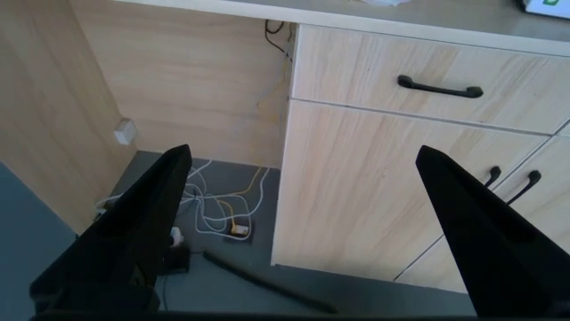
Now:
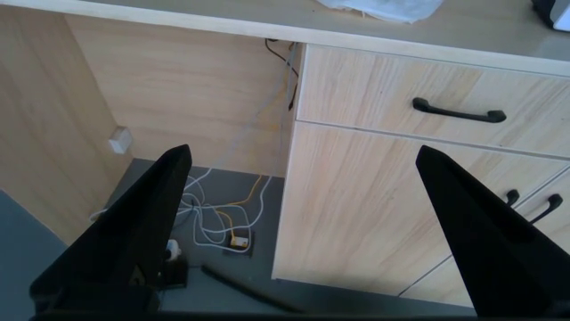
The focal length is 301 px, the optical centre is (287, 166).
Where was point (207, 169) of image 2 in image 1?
[208, 161]
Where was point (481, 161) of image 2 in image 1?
[464, 137]
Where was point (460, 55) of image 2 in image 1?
[439, 33]
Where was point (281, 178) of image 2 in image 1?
[279, 168]
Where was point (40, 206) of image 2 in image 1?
[49, 192]
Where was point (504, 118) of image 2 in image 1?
[481, 93]
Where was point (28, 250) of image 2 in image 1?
[36, 236]
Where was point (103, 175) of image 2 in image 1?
[108, 165]
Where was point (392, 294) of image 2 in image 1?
[387, 280]
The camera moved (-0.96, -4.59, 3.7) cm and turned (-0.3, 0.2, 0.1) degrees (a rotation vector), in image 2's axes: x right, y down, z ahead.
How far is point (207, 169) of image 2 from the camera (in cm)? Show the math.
Match in image 1: (208, 161)
Lens distortion: small
Without the rotation = (208, 161) rotated by (0.3, -0.2, -0.1) degrees = (207, 160)
Disparity in y = 160 - 169 = -9 px, too small to triangulate
Estimated depth ≈ 135.9 cm
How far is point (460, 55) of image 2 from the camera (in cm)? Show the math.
Match in image 1: (439, 33)
Lens distortion: small
Without the rotation = (439, 33) rotated by (0.3, -0.2, -0.1) degrees = (438, 31)
Disparity in y = 31 - 55 = -24 px
Pixels from centre = 31 - 166 = -135 px
Depth = (focal length * move down - pixels from centre * move ahead) / disparity = (301 * (-4.59) - (-135) * 3.7) / (-24) = (-1381.59 - (-499.5)) / (-24) = -882.09 / (-24) = 36.8 cm
